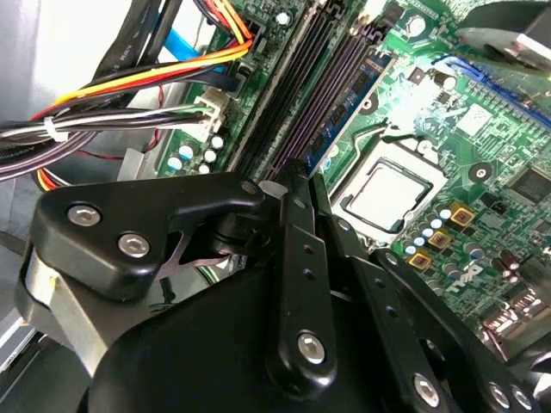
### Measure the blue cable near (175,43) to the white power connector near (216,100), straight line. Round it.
3 centimeters

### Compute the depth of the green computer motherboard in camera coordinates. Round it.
18 centimeters

